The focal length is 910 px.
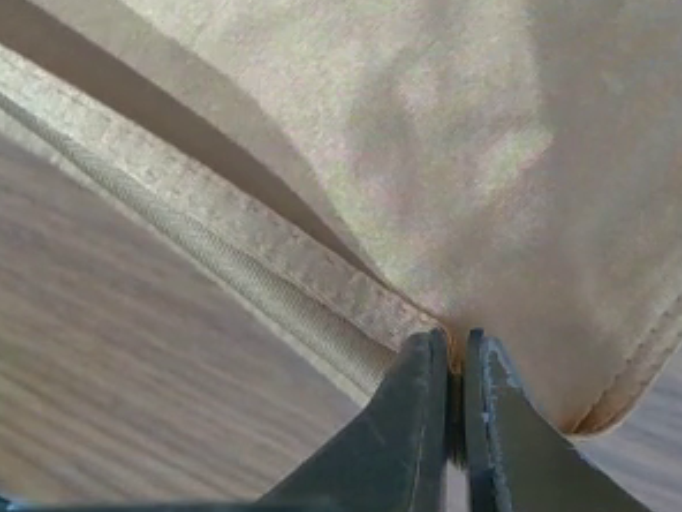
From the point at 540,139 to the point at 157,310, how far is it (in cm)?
10.4

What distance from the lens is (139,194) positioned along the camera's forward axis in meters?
0.197

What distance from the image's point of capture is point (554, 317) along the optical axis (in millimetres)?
185

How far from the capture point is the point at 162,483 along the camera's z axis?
26.6 centimetres

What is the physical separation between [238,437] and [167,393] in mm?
22

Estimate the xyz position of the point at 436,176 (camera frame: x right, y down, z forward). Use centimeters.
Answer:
(1.9, -1.6, 17.6)

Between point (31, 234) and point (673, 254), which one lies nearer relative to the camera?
point (673, 254)

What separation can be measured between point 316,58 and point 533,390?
8.3 cm

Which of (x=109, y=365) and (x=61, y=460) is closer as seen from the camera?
(x=109, y=365)

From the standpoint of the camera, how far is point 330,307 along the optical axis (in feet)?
0.647

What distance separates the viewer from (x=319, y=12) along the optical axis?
0.543ft

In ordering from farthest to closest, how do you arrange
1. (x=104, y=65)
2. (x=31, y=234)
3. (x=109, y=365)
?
(x=109, y=365) → (x=31, y=234) → (x=104, y=65)

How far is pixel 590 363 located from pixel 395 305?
0.143 feet

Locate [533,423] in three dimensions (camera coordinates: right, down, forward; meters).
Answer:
(0.022, 0.019, 0.100)

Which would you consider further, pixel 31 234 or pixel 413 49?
pixel 31 234

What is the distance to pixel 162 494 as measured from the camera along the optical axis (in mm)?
270

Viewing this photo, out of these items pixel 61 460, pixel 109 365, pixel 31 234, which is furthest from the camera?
pixel 61 460

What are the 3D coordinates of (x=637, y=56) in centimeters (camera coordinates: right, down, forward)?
(5.3, -3.6, 15.7)

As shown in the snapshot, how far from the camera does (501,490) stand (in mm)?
81

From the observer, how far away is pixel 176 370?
23.5cm

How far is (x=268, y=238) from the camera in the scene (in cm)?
19.1

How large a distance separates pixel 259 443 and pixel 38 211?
0.083m
